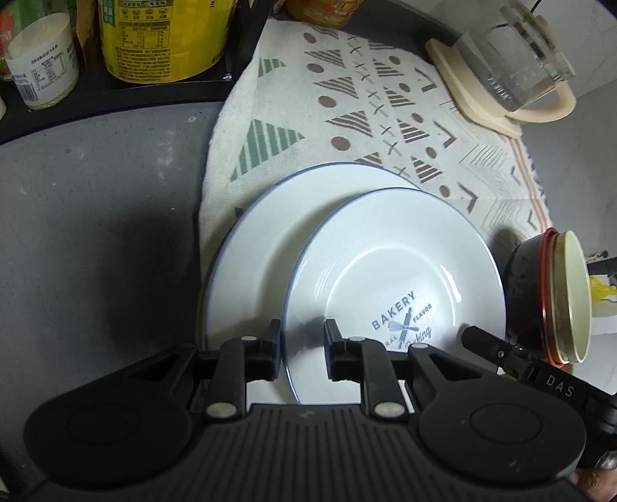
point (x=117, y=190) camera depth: 0.156 meters
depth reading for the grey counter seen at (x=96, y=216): 0.148 meters
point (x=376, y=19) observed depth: 0.285 meters
